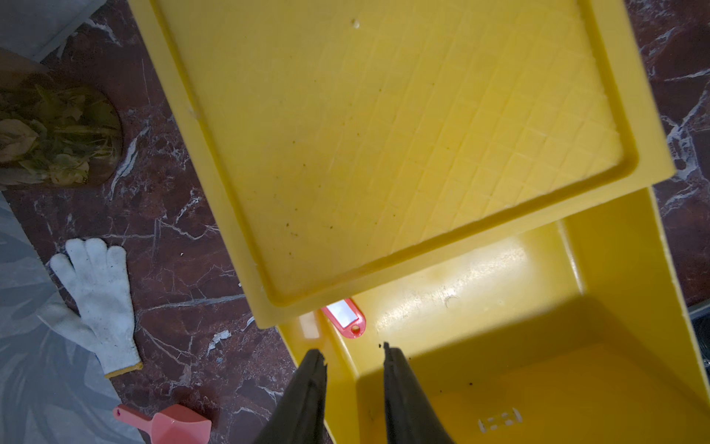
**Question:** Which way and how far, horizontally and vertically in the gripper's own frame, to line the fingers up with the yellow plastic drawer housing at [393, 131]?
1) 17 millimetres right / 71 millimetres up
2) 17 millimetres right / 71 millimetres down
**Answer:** 1

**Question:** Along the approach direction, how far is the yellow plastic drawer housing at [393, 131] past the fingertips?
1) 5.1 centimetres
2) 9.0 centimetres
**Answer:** 1

